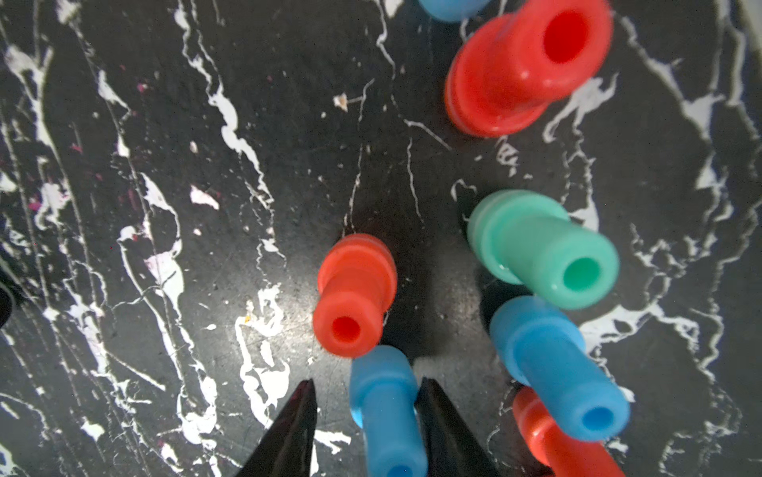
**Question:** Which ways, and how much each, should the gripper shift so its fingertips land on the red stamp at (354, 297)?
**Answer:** Left: 4 mm; up: 48 mm; back: 10 mm

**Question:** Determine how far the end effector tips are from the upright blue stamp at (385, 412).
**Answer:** 16 mm

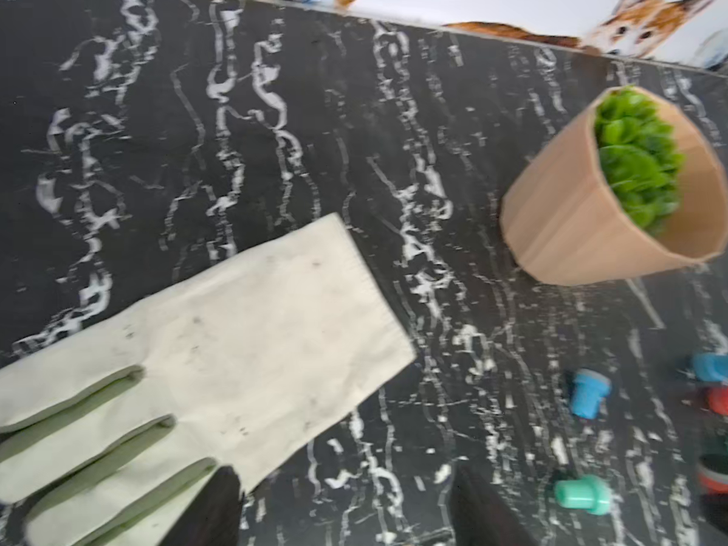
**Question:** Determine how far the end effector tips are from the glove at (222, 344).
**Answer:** 201 mm

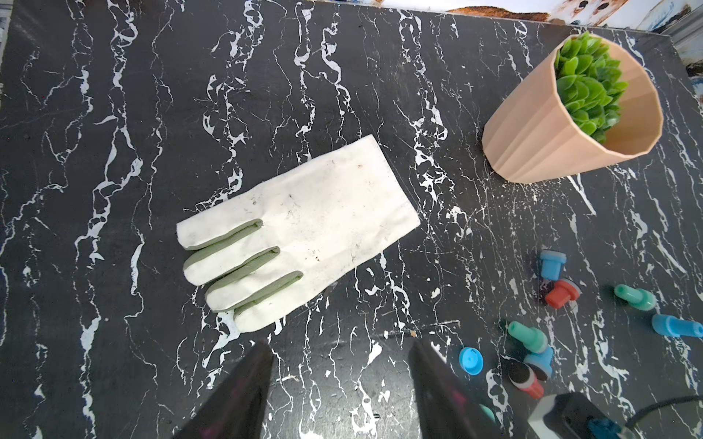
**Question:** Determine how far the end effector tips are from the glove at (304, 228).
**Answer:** 194 mm

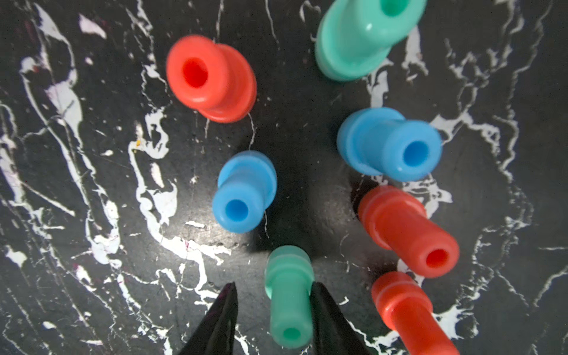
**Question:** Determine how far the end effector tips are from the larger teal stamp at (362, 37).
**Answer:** 99 mm

